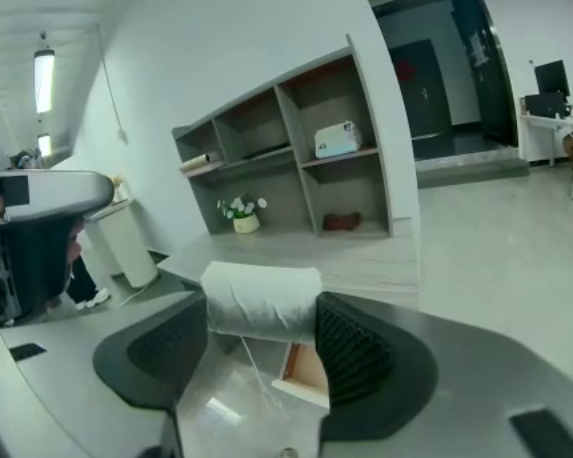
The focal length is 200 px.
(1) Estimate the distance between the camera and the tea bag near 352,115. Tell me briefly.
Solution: No tea bag in view, so I can't say.
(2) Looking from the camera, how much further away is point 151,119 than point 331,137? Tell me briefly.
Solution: My estimate is 42.4 cm.
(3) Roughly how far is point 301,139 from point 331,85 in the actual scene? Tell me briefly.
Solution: About 20.5 cm.
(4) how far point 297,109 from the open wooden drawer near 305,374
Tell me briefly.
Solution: Around 81.4 cm, point to point.
